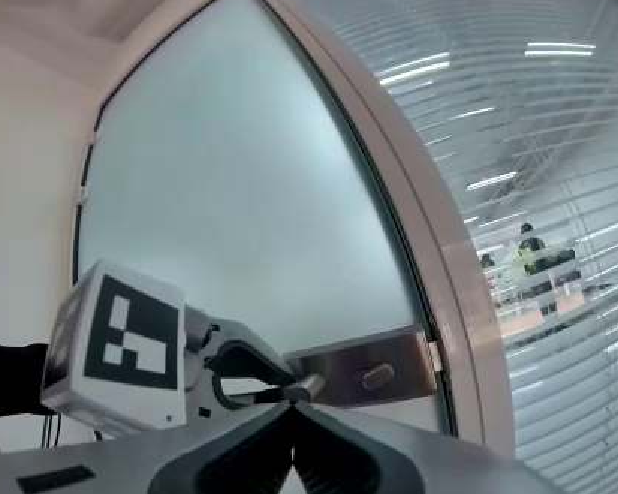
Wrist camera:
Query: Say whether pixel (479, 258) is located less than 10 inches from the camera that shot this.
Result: Yes.
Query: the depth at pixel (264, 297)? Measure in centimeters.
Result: 26.9 centimeters.
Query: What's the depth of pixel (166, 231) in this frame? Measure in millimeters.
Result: 372 millimeters.
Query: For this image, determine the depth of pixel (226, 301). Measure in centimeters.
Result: 28.8 centimeters.
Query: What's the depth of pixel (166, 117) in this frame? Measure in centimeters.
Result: 48.5 centimeters.
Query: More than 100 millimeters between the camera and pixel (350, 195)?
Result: Yes.
